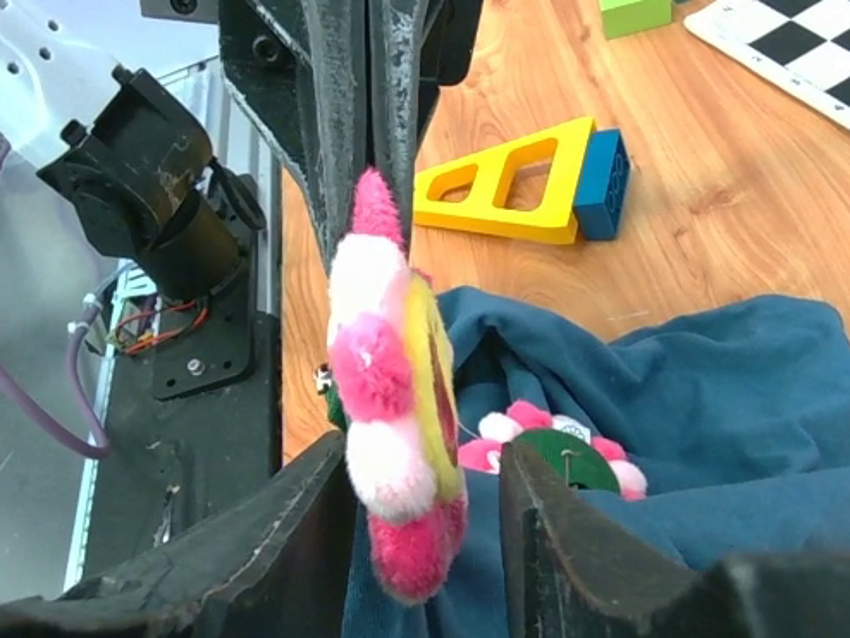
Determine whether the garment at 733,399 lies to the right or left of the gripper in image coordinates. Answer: Right.
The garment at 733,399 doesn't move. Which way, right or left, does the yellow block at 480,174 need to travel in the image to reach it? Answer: Right.
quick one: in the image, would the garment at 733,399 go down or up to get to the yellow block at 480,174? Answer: Up.
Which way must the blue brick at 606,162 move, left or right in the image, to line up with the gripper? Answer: Left.
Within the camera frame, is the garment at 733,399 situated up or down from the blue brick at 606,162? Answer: Down.
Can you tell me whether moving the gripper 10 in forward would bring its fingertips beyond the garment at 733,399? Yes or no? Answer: Yes.
